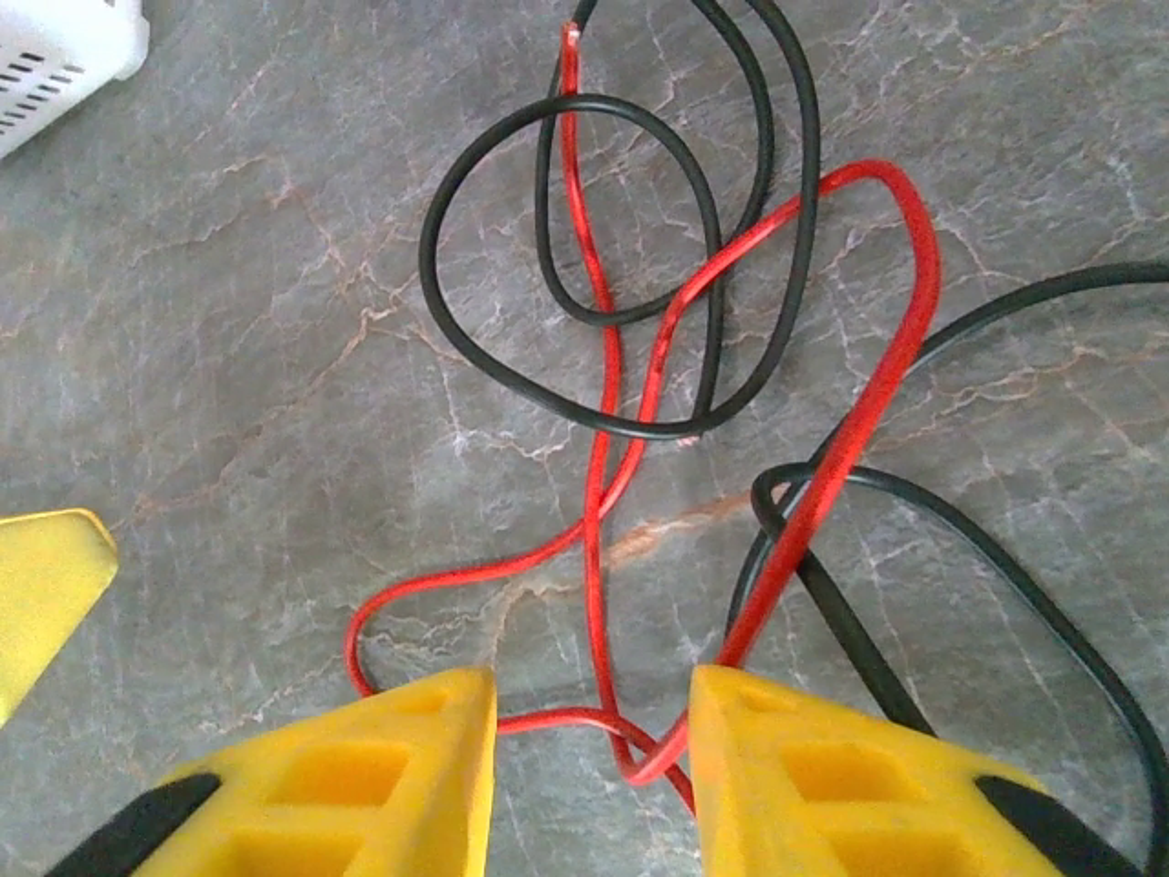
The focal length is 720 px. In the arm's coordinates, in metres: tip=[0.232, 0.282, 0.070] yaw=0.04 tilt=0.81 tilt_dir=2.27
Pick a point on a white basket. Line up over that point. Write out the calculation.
White basket: at (63, 46)
Going straight down, the gripper lands at: (746, 650)
Offset right in the picture: about -0.252 m
Offset up in the picture: about 0.210 m
Picture right, in the arm's axes = (cos(yaw), sin(yaw)) = (cos(0.04), sin(0.04)) = (0.999, 0.040)
Picture up, in the arm's axes = (-sin(yaw), cos(yaw)) = (-0.040, 0.999)
Move = offset right * picture right + offset up * picture up = -0.252 * (0.999, 0.040) + 0.210 * (-0.040, 0.999) = (-0.260, 0.200) m
Target = tip + move = (0.232, 0.282) + (-0.260, 0.200) = (-0.028, 0.482) m
Distance to move = sqrt((-0.260)^2 + 0.200^2) = 0.328 m
Lined up already (within 0.02 m)? 0.328 >= 0.02, so no
